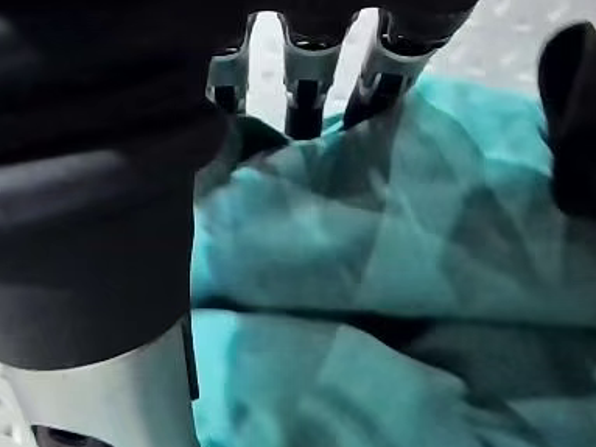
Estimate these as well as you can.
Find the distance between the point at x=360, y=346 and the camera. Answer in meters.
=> Roughly 0.129 m from the viewpoint.
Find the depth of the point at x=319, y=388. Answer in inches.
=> It's 4.9 in away.
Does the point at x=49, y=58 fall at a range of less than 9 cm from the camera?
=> yep
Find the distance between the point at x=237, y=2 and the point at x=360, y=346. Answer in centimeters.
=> Best guess: 9.4 cm.
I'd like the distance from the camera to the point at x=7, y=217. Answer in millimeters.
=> Its depth is about 50 mm.
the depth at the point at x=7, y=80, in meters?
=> Roughly 0.046 m from the viewpoint.
